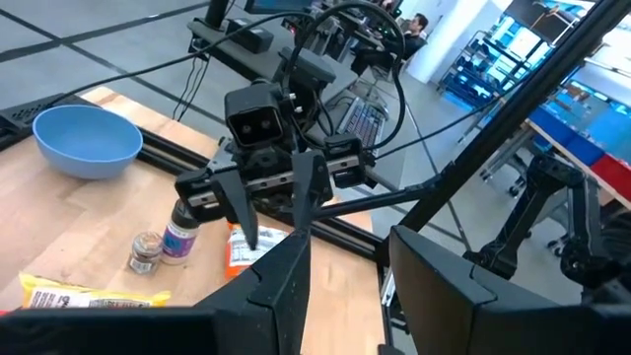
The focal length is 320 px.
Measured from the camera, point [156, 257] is 46.5 centimetres away.
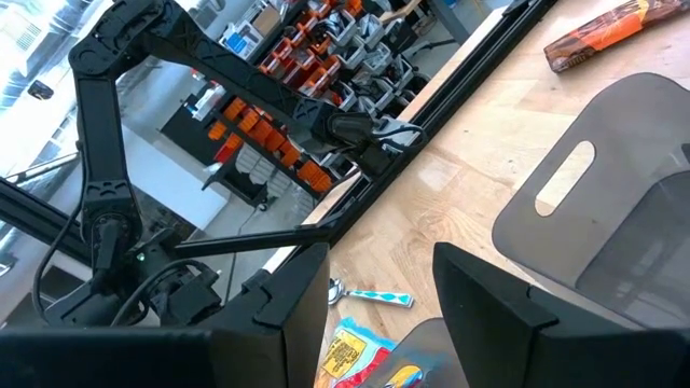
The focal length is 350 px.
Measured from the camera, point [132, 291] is 39.1 centimetres away.
